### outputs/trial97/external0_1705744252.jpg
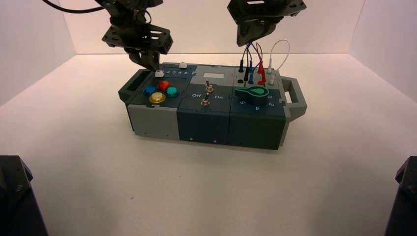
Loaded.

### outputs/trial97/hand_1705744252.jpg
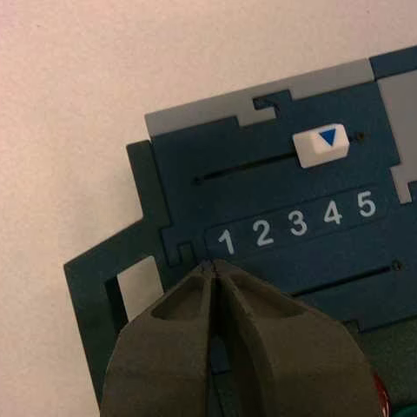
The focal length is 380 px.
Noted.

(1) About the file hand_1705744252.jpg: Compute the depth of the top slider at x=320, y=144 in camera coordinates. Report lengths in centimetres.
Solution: 14.1 cm.
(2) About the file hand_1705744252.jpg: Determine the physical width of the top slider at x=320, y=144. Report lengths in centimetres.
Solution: 1.9 cm.
